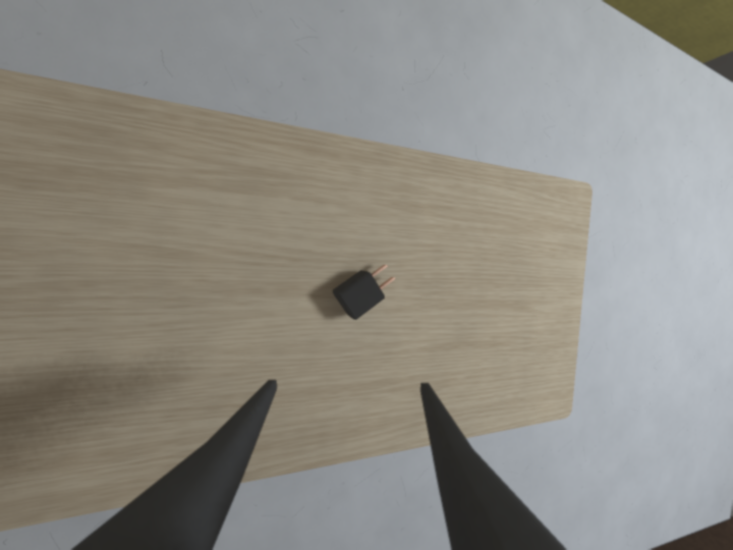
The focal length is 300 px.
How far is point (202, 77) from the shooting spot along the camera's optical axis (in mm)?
203

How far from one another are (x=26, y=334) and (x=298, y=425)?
0.185 metres

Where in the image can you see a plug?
[360, 292]

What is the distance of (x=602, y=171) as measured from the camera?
345mm

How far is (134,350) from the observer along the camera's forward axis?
0.657 feet

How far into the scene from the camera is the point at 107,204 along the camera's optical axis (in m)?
0.189

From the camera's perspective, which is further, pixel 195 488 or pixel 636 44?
pixel 636 44

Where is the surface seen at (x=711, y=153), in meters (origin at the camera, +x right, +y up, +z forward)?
(0.486, 0.171, 0.418)

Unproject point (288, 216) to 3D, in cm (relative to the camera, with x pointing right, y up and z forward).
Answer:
(-6.0, 4.5, 22.8)

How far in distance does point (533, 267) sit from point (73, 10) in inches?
16.16

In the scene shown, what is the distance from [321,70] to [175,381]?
25.4cm

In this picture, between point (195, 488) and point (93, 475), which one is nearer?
point (195, 488)

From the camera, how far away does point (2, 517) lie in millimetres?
183

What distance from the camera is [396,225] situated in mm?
259

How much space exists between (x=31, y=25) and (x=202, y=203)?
128 mm

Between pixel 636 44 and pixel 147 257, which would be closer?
pixel 147 257

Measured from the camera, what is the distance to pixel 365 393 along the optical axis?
261 millimetres

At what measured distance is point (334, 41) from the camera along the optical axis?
23.1 cm
